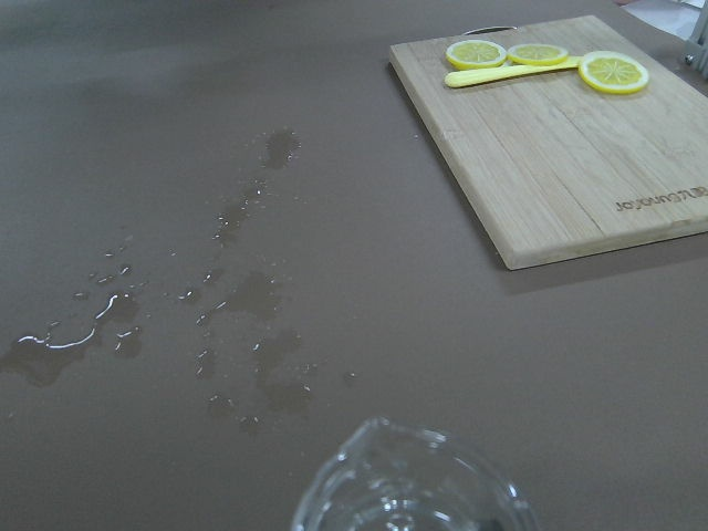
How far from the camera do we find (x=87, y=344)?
320 millimetres

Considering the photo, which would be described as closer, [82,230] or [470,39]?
[82,230]

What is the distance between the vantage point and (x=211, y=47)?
620 mm

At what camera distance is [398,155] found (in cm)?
44.0

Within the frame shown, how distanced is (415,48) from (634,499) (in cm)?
46.1

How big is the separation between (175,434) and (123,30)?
1.986 ft

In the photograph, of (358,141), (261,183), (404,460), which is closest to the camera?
(404,460)

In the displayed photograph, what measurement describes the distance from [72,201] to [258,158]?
15.7 cm

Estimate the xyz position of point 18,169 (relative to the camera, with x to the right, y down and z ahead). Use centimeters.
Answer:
(-30.5, -8.5, 46.1)

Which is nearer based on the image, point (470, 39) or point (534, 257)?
point (534, 257)

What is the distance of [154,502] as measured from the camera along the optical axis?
251mm

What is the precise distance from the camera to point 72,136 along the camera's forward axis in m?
0.495

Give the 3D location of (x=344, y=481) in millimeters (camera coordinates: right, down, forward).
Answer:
(-5, 102, 238)

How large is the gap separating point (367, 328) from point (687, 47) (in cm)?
44.8

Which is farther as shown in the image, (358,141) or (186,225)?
(358,141)

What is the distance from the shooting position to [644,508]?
0.235m

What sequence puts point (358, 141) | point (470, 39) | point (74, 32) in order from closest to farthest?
point (358, 141)
point (470, 39)
point (74, 32)

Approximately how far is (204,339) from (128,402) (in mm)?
54

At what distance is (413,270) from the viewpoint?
34.6 centimetres

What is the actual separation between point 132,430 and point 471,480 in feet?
0.591

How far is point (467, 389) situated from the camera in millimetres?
282

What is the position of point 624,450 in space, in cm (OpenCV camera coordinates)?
(13.4, 9.3, 25.4)

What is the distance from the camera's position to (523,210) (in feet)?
1.167
